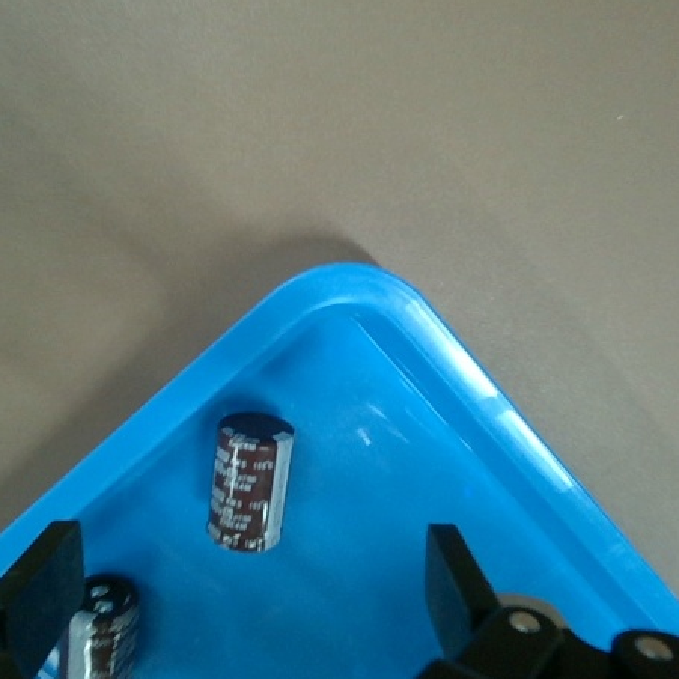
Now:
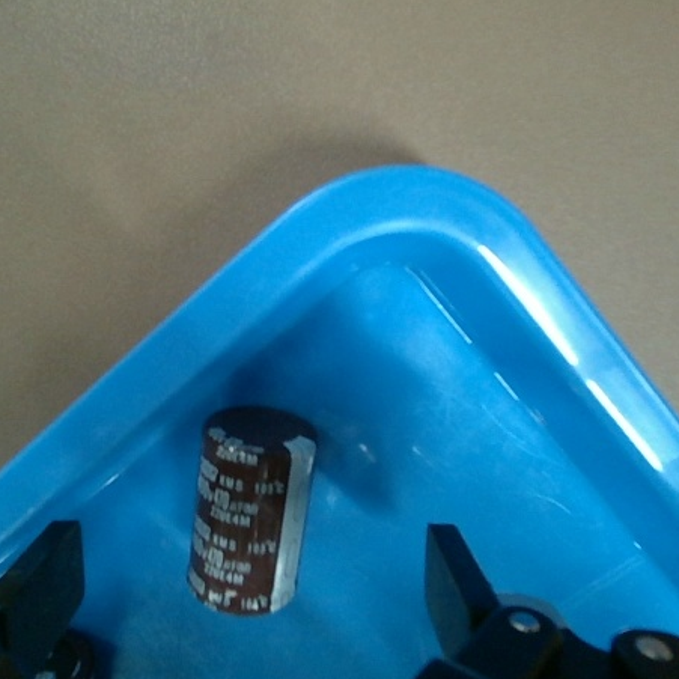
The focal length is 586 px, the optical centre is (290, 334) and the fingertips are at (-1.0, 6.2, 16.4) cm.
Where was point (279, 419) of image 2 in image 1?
[268, 420]
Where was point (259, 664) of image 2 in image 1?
[256, 593]
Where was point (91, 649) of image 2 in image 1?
[134, 588]
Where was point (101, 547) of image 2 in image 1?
[142, 514]
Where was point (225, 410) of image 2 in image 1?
[232, 415]
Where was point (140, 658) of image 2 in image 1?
[168, 595]
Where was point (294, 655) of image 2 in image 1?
[281, 586]
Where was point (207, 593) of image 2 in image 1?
[222, 537]
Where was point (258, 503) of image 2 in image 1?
[256, 475]
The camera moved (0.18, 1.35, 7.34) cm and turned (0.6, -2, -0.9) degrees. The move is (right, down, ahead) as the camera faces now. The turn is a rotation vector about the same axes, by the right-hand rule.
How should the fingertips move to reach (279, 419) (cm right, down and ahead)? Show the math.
Same point in image 1: (268, 420)
Lens distortion: small
With the camera's turn undone = (268, 420) rotated by (-0.6, 2, 0.9) degrees = (287, 426)
Disparity in x = 287 - 279 = 8 px, too small to triangulate
Estimated depth ≈ 15.6 cm
Right of the camera = (x - centre x) * depth / focal length = (279 - 290) * 15.6 / 586 = -0.3 cm
Down from the camera = (y - centre y) * depth / focal length = (419 - 334) * 15.6 / 586 = 2.3 cm
From the fingertips = (right, down, depth) - fingertips = (-0.3, 2.3, 15.6) - (-1.0, 6.2, 16.4) = (0.7, -3.9, -0.8) cm
Would the fingertips close on that exact spot? no
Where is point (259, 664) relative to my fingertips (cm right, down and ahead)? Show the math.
Same point in image 1: (256, 593)
Lens distortion: small
With the camera's turn undone = (256, 593) rotated by (-0.6, 2, 0.9) degrees = (272, 600)
Disparity in y = 600 - 664 = -64 px
Pixels from centre = 600 - 334 = 266 px
Depth = (focal length * move down - pixels from centre * move ahead) / disparity = (586 * 1.35 - 266 * 7.34) / (-64) = (791.1 - 1952.44) / (-64) = -1161.34 / (-64) = 18.1 cm
Right of the camera = (x - centre x) * depth / focal length = (259 - 290) * 18.1 / 586 = -1.0 cm
Down from the camera = (y - centre y) * depth / focal length = (664 - 334) * 18.1 / 586 = 10.2 cm
From the fingertips = (right, down, depth) - fingertips = (-1.0, 10.2, 18.1) - (-1.0, 6.2, 16.4) = (0.0, 4.0, 1.7) cm
Would the fingertips close on that exact spot? no
